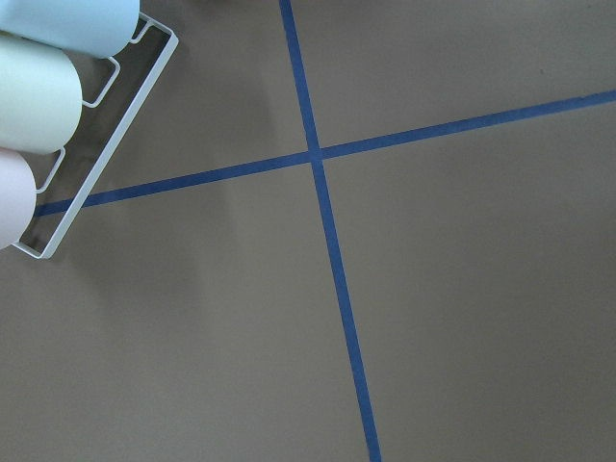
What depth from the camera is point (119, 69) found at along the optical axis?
1.303 feet

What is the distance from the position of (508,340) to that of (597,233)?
0.12 meters

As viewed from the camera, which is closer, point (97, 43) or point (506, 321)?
point (97, 43)

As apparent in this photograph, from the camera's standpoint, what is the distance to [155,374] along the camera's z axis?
0.39 meters

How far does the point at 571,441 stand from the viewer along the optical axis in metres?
0.37

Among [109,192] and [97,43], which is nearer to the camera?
[97,43]

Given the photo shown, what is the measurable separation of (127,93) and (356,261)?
0.25m

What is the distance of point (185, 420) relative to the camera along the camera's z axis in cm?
38.7

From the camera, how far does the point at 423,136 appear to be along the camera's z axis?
38.9cm

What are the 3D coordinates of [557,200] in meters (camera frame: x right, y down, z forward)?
(0.213, -0.028, 0.382)

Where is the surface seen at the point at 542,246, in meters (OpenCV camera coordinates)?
(0.199, 0.011, 0.381)

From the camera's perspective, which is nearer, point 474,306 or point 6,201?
point 6,201

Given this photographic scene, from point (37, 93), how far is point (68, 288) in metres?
0.18

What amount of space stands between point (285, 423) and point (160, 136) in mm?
273

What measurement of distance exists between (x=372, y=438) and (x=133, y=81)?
0.38 m

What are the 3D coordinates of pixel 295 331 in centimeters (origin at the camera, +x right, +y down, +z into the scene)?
(-1.2, 8.5, 38.6)

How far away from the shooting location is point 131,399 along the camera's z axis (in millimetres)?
389

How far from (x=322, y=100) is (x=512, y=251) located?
209mm

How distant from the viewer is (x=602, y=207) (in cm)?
38.0

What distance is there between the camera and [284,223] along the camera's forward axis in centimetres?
39.1

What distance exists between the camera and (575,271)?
14.92 inches
